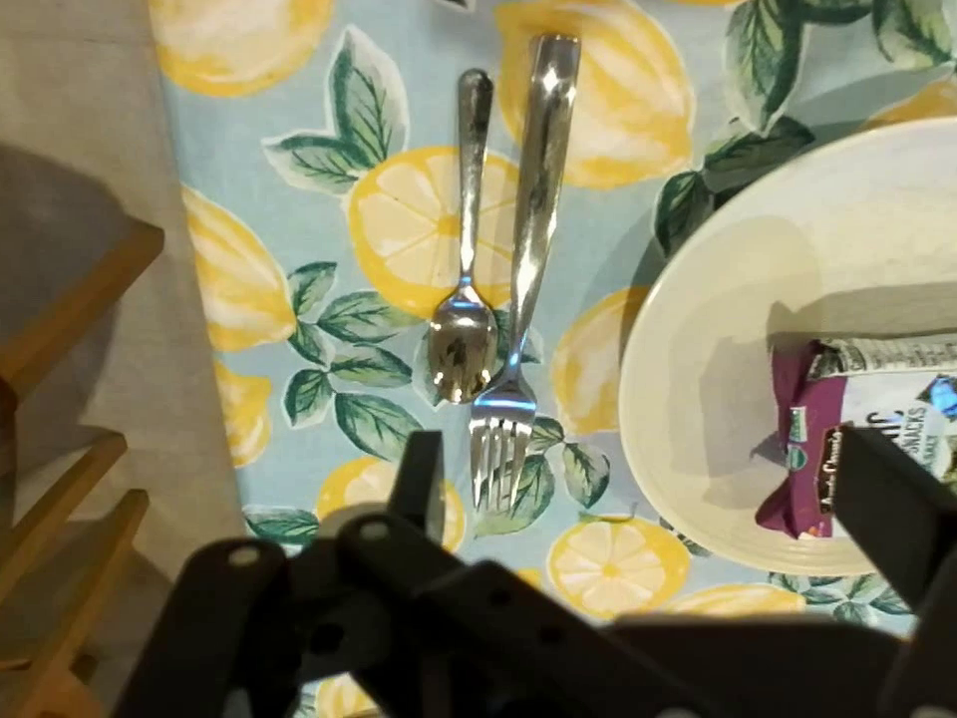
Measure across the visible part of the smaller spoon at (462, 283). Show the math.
True span ≈ 13.6 cm
Edge pixels: (462, 74), (462, 402)
Span in pixels = 402 - 74 = 328 px
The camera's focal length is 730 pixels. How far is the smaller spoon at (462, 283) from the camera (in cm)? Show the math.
Depth = focal length × true span / span in pixels = 730 × 13.6 / 328 = 30.3 cm
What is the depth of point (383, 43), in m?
0.253
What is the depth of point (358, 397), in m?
0.333
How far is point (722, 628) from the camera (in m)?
0.095
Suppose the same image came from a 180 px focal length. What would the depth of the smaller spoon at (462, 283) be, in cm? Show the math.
Depth = focal length × true span / span in pixels = 180 × 13.6 / 328 = 7.5 cm
